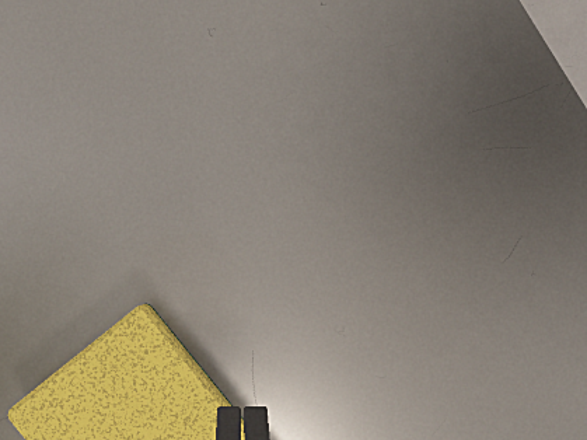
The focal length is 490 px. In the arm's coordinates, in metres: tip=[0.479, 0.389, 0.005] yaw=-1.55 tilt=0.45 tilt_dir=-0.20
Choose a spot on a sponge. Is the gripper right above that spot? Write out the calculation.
Sponge: at (136, 430)
Going straight down, the gripper lands at: (218, 358)
Offset right in the picture ~ -0.036 m
Offset up in the picture ~ -0.024 m
Picture right, in the arm's axes = (cos(yaw), sin(yaw)) = (cos(-1.55), sin(-1.55)) = (0.021, -1.000)
Picture up, in the arm's axes = (-sin(yaw), cos(yaw)) = (1.000, 0.021)
Move = offset right * picture right + offset up * picture up = -0.036 * (0.021, -1.000) + (-0.024) * (1.000, 0.021) = (-0.025, 0.035) m
Goal = tip + move = (0.479, 0.389) + (-0.025, 0.035) = (0.454, 0.424) m
Distance to move = sqrt((-0.025)**2 + 0.035**2) = 0.043 m
Lined up (within 0.02 m)? 0.043 >= 0.02, so no
